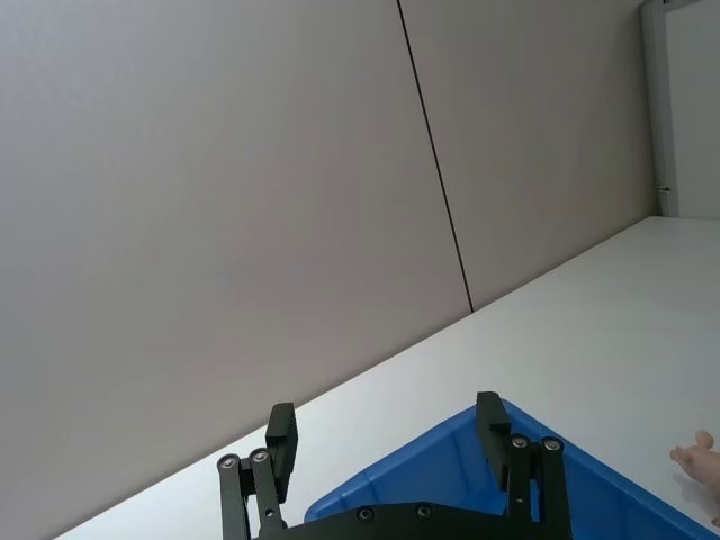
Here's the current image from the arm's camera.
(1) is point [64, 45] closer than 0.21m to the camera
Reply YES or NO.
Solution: NO
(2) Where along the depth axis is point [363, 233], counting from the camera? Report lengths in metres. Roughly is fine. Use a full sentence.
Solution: The distance between the lens and point [363, 233] is 0.57m.
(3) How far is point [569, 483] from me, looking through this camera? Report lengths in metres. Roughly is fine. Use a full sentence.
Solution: Point [569, 483] lies at roughly 0.30m from the camera.
